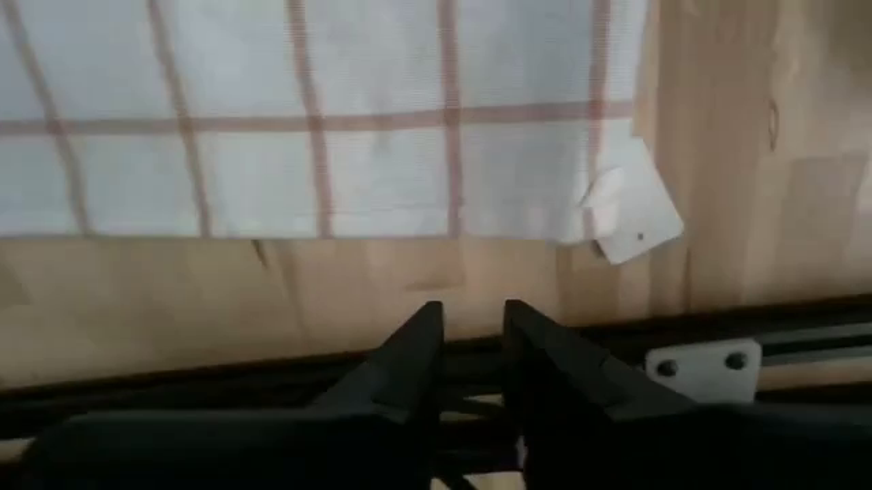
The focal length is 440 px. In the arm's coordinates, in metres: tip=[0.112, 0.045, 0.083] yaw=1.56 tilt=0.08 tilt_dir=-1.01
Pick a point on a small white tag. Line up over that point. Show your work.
Small white tag: at (635, 218)
Where the gripper would land: (473, 204)
Error right in the image ≈ 0.072 m
Error up in the image ≈ -0.005 m
Image right, in the arm's axes = (cos(yaw), sin(yaw)) = (cos(1.56), sin(1.56)) = (0.011, 1.000)
Image up, in the arm's axes = (-sin(yaw), cos(yaw)) = (-1.000, 0.011)
Move = error right · image right + error up · image up = 0.072 · (0.011, 1.000) + (-0.005) · (-1.000, 0.011) = (0.006, 0.072) m
Goal = tip + move = (0.112, 0.045) + (0.006, 0.072) = (0.118, 0.117) m
Length of the move = √(0.006² + 0.072²) = 0.072 m
Lined up to begin with (within 0.02 m)? 0.072 ≥ 0.02, so no
